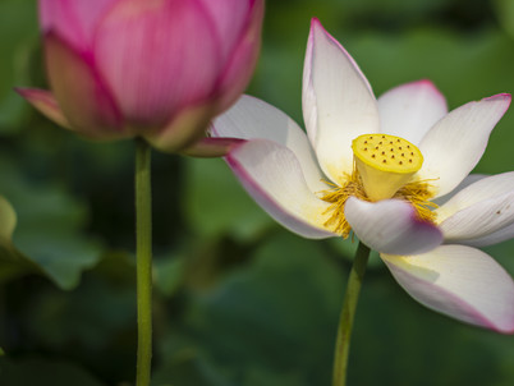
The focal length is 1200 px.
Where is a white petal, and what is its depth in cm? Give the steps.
Pixel: (335, 102)
Edge pixels: (316, 19), (342, 180)
Apparent span = √((342 - 316)² + (180 - 19)²) = 163 px
Actual span ≈ 8.2 cm
Distance = focal length × actual span / apparent span = 1200 × 8.2 / 163 = 60.4 cm
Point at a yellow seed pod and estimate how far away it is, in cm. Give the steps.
Pixel: (385, 164)
Edge pixels: (354, 157), (421, 168)
Apparent span = √((421 - 354)² + (168 - 157)²) = 68 px
Actual span ≈ 3.2 cm
Distance = focal length × actual span / apparent span = 1200 × 3.2 / 68 = 56.5 cm
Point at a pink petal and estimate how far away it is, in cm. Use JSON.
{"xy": [157, 49], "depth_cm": 47.7}
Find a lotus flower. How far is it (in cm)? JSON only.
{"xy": [395, 182], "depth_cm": 57.5}
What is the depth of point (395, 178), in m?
0.570
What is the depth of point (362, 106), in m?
0.607
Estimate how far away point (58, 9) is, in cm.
47.5
